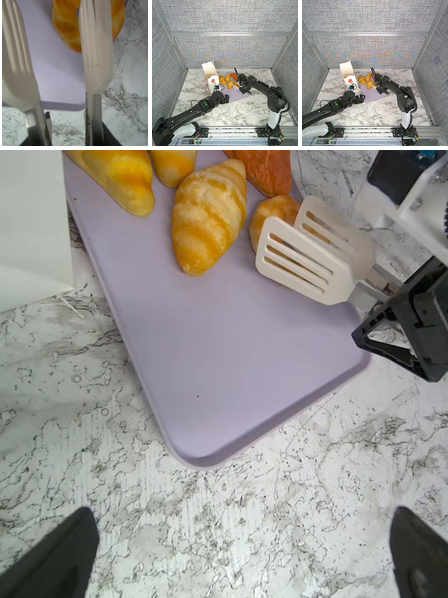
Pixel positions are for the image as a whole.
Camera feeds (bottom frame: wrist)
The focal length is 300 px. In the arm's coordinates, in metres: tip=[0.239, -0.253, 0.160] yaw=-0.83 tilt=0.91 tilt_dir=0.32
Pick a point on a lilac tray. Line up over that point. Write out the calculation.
Lilac tray: pixel (217, 364)
Where the gripper would land: (141, 491)
Offset right in the image ≈ 0.059 m
Offset up in the image ≈ 0.098 m
Image right, in the arm's axes = (cos(yaw), sin(yaw)) = (cos(-0.83), sin(-0.83)) = (0.675, -0.738)
Image up, in the arm's axes = (-sin(yaw), cos(yaw)) = (0.738, 0.675)
Move = offset right × image right + offset up × image up = 0.059 × (0.675, -0.738) + 0.098 × (0.738, 0.675) = (0.112, 0.023) m
New position = tip + move = (0.239, -0.253) + (0.112, 0.023) = (0.351, -0.230) m
Distance to move = √(0.112² + 0.023²) = 0.114 m
Already lined up (within 0.02 m)? 0.114 ≥ 0.02, so no
